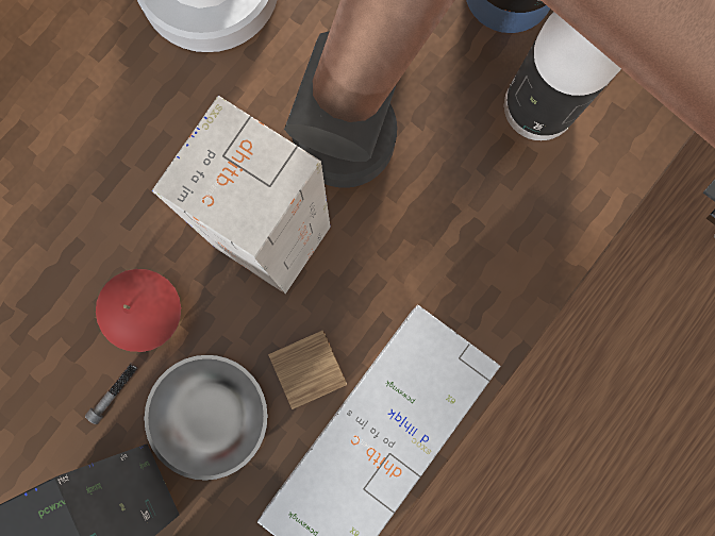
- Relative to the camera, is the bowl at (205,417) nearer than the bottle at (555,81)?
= no
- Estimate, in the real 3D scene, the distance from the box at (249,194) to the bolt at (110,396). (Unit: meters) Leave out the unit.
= 0.274
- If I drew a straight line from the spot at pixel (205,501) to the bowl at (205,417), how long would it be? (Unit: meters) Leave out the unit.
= 0.066
